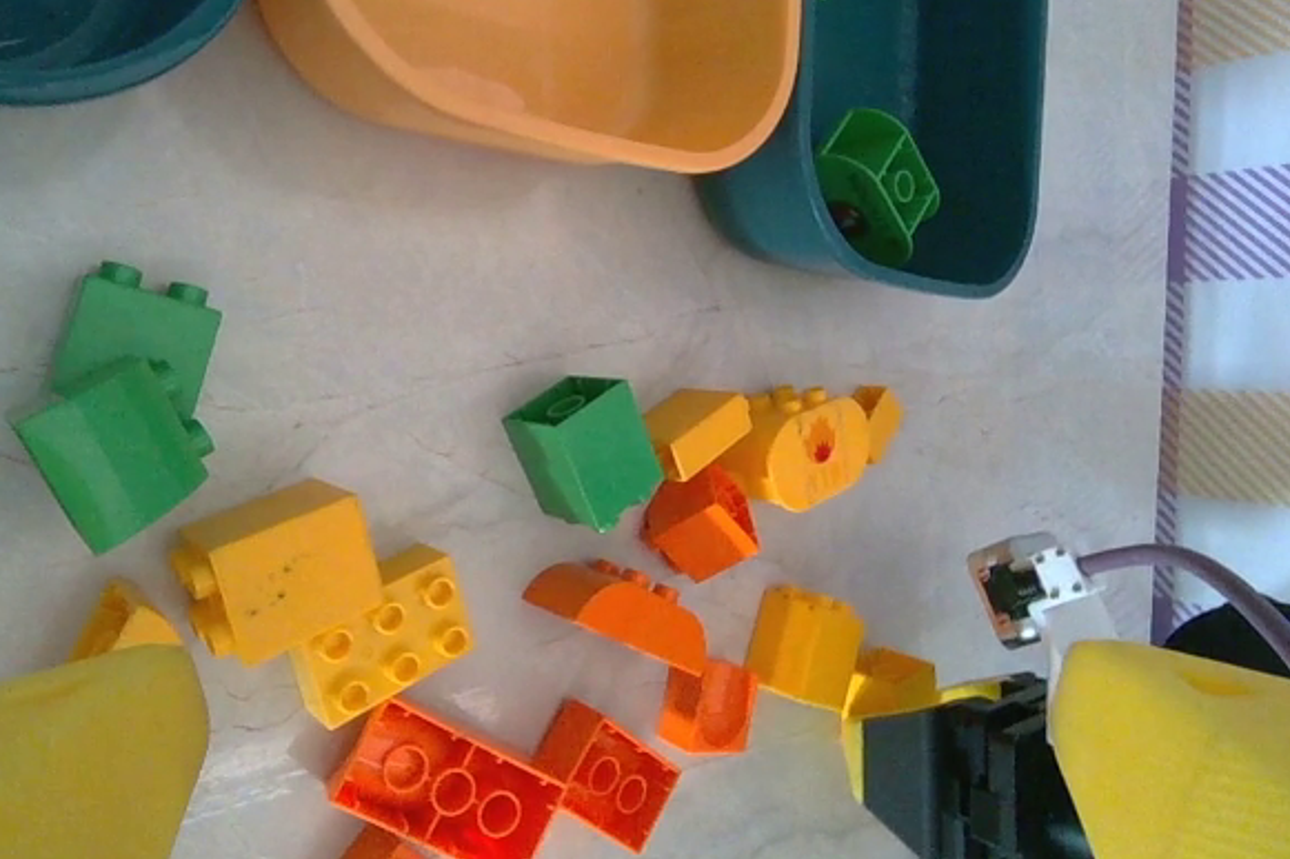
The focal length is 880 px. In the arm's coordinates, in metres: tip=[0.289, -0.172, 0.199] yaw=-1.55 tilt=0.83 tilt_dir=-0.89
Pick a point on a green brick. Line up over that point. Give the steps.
Green brick: at (116, 456)
Spot straight below the gripper: (180, 505)
Offset right in the image ≈ -0.023 m
Offset up in the image ≈ 0.017 m
Image right, in the arm's axes = (cos(yaw), sin(yaw)) = (cos(-1.55), sin(-1.55)) = (0.021, -1.000)
Image up, in the arm's axes = (-sin(yaw), cos(yaw)) = (1.000, 0.021)
Move = offset right × image right + offset up × image up = -0.023 × (0.021, -1.000) + 0.017 × (1.000, 0.021) = (0.017, 0.023) m
Target = tip + move = (0.289, -0.172) + (0.017, 0.023) = (0.306, -0.149) m
Distance to move = √(0.017² + 0.023²) = 0.029 m
Already lined up (within 0.02 m)? 0.029 ≥ 0.02, so no
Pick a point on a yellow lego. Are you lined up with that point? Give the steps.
Yellow lego: at (274, 569)
Spot straight below the gripper: (180, 505)
Offset right in the image ≈ 0.014 m
Offset up in the image ≈ -0.014 m
Image right, in the arm's axes = (cos(yaw), sin(yaw)) = (cos(-1.55), sin(-1.55)) = (0.021, -1.000)
Image up, in the arm's axes = (-sin(yaw), cos(yaw)) = (1.000, 0.021)
Move = offset right × image right + offset up × image up = 0.014 × (0.021, -1.000) + (-0.014) × (1.000, 0.021) = (-0.014, -0.014) m
Target = tip + move = (0.289, -0.172) + (-0.014, -0.014) = (0.275, -0.186) m
Distance to move = √((-0.014)² + (-0.014)²) = 0.01980 m
Lined up (within 0.02 m)? 0.01980 < 0.02, so yes
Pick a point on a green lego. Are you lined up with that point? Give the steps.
Green lego: at (580, 440)
Spot straight below the gripper: (180, 505)
Offset right in the image ≈ 0.107 m
Offset up in the image ≈ 0.013 m
Image right, in the arm's axes = (cos(yaw), sin(yaw)) = (cos(-1.55), sin(-1.55)) = (0.021, -1.000)
Image up, in the arm's axes = (-sin(yaw), cos(yaw)) = (1.000, 0.021)
Move = offset right × image right + offset up × image up = 0.107 × (0.021, -1.000) + 0.013 × (1.000, 0.021) = (0.015, -0.107) m
Target = tip + move = (0.289, -0.172) + (0.015, -0.107) = (0.304, -0.279) m
Distance to move = √(0.015² + (-0.107)²) = 0.108 m
Lined up (within 0.02 m)? 0.108 ≥ 0.02, so no
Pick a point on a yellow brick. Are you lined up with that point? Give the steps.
Yellow brick: at (693, 425)
Spot straight below the gripper: (180, 505)
Offset right in the image ≈ 0.158 m
Offset up in the image ≈ 0.015 m
Image right, in the arm's axes = (cos(yaw), sin(yaw)) = (cos(-1.55), sin(-1.55)) = (0.021, -1.000)
Image up, in the arm's axes = (-sin(yaw), cos(yaw)) = (1.000, 0.021)
Move = offset right × image right + offset up × image up = 0.158 × (0.021, -1.000) + 0.015 × (1.000, 0.021) = (0.018, -0.158) m
Target = tip + move = (0.289, -0.172) + (0.018, -0.158) = (0.307, -0.330) m
Distance to move = √(0.018² + (-0.158)²) = 0.159 m
Lined up (within 0.02 m)? 0.159 ≥ 0.02, so no
